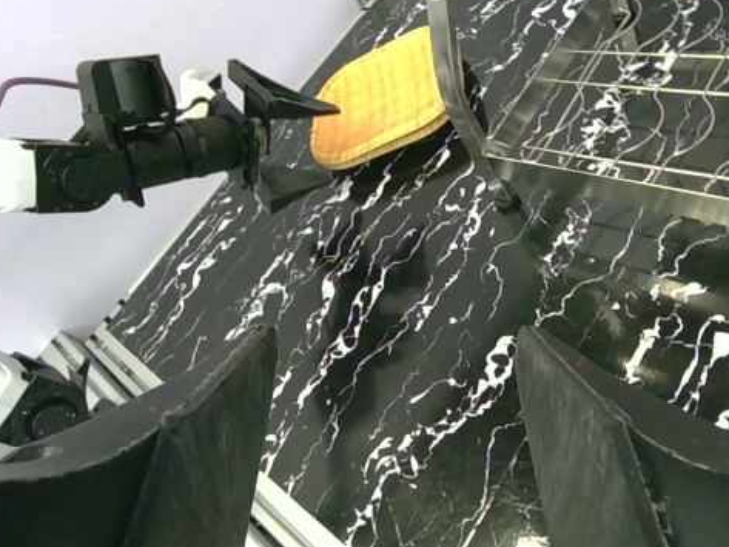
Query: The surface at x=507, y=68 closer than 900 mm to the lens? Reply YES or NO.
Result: YES
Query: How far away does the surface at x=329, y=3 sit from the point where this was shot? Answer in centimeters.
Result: 100 cm
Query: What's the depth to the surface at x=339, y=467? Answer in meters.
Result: 0.50 m
